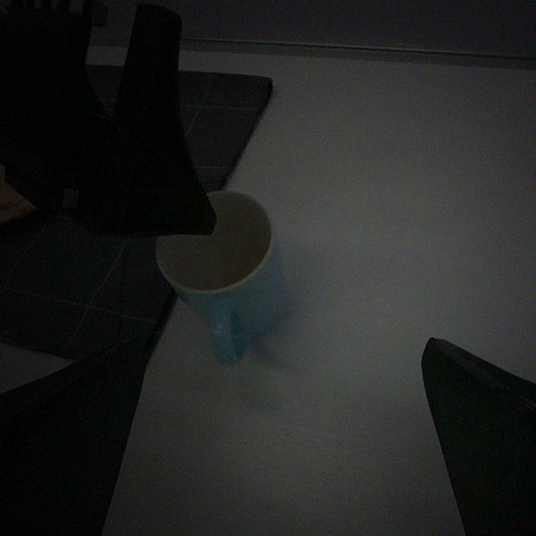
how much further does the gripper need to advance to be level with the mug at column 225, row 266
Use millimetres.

164

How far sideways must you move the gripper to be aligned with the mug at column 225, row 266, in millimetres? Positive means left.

43

